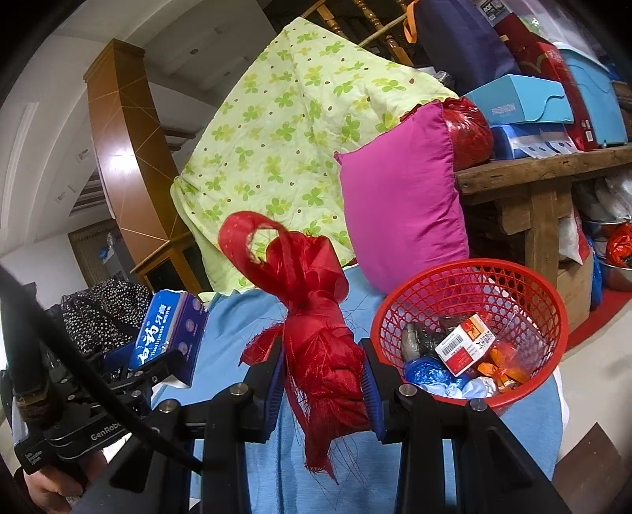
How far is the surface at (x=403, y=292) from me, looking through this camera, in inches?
13 inches

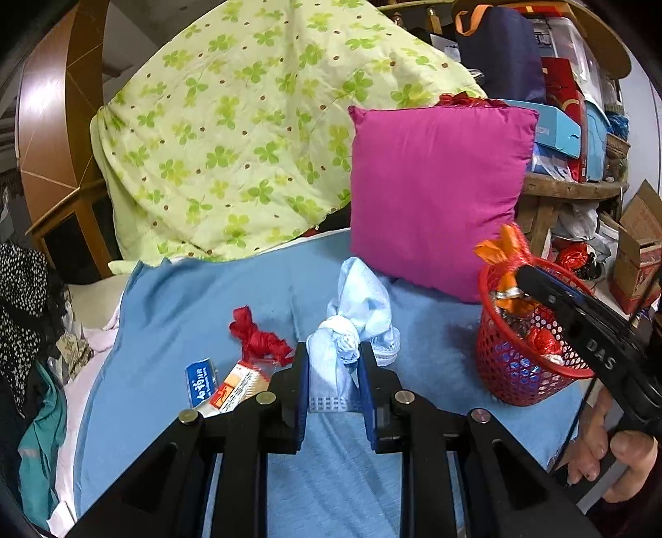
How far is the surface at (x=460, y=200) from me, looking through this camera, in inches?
14 inches

